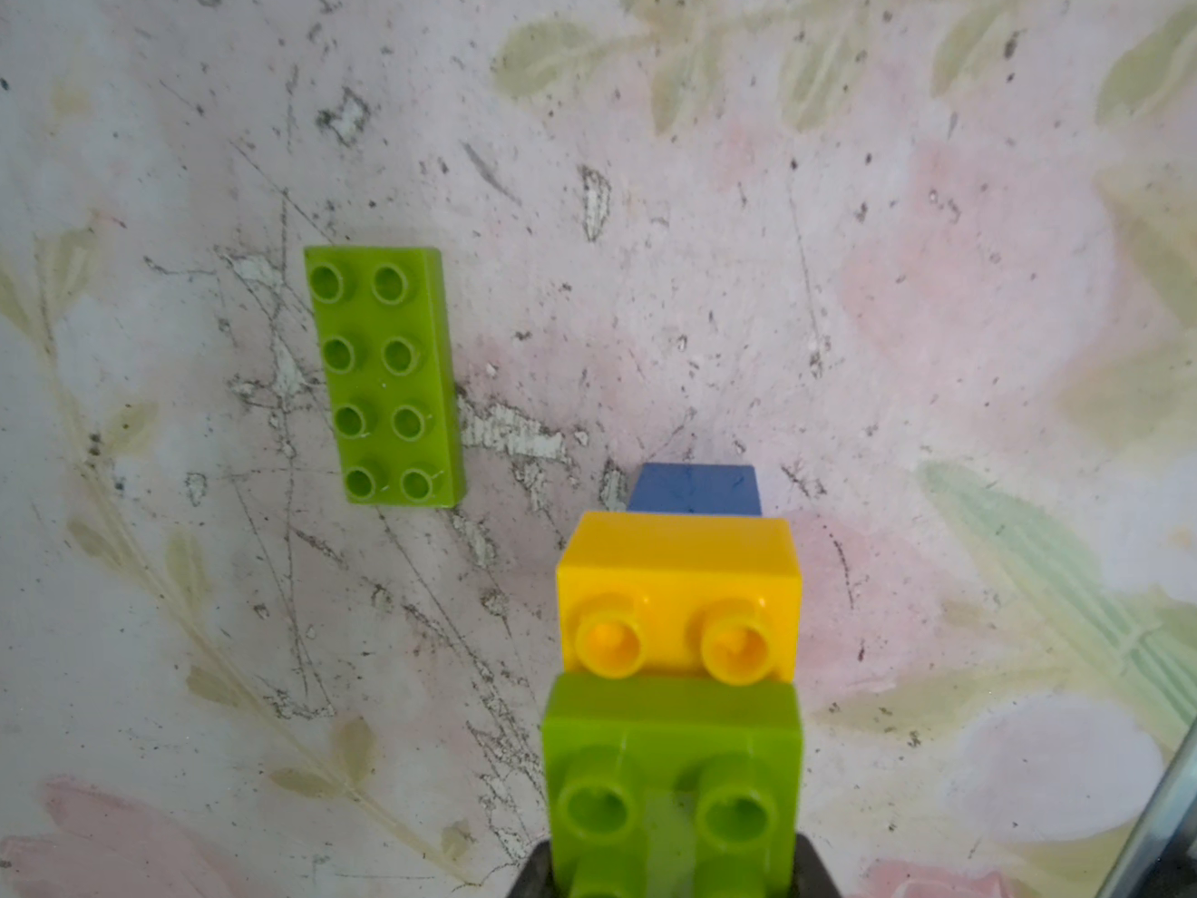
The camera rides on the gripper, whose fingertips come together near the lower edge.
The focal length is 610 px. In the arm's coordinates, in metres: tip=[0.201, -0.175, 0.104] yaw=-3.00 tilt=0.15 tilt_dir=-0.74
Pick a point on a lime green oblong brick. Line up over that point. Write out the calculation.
Lime green oblong brick: pixel (669, 743)
Going straight down, the gripper lands at: (672, 874)
Gap right in the image: about 0.001 m
Gap up in the image: about 0.033 m
Image right, in the arm's axes = (cos(yaw), sin(yaw)) = (cos(-3.00), sin(-3.00)) = (-0.990, -0.141)
Image up, in the arm's axes = (-sin(yaw), cos(yaw)) = (0.141, -0.990)
Move = gap right * image right + gap up * image up = 0.001 * (-0.990, -0.141) + 0.033 * (0.141, -0.990) = (0.004, -0.033) m
Target = tip + move = (0.201, -0.175) + (0.004, -0.033) = (0.205, -0.208) m
Length of the move = sqrt(0.004^2 + (-0.033)^2) = 0.033 m
Already lined up (within 0.02 m)? 0.033 >= 0.02, so no
